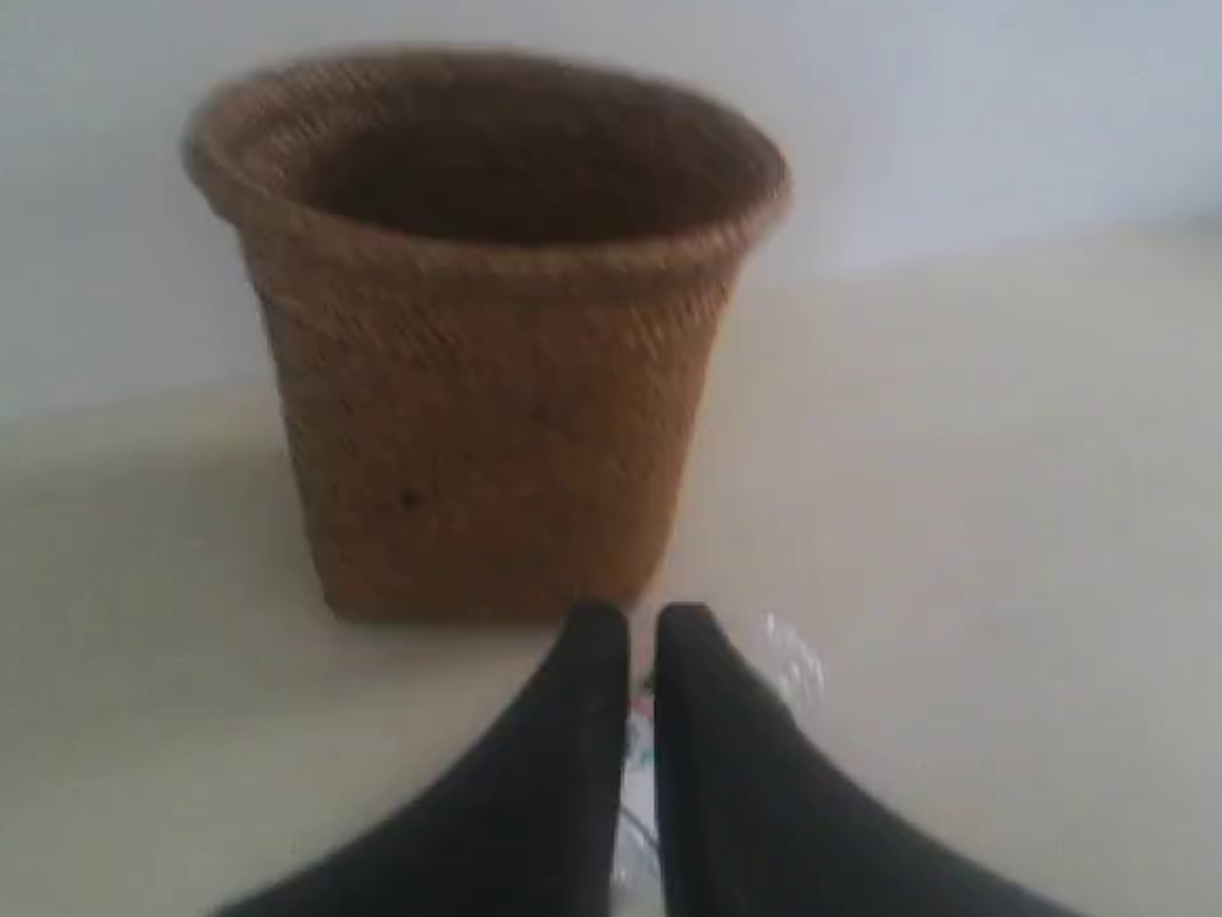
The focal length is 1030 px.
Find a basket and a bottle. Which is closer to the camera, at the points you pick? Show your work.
Basket: pixel (486, 339), depth ≈ 37.6 cm
Bottle: pixel (789, 659), depth ≈ 51.1 cm
Comparison: 37.6 < 51.1
Answer: basket
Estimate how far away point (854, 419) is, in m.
0.666
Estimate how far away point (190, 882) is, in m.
0.411
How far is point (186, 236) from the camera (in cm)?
57.6
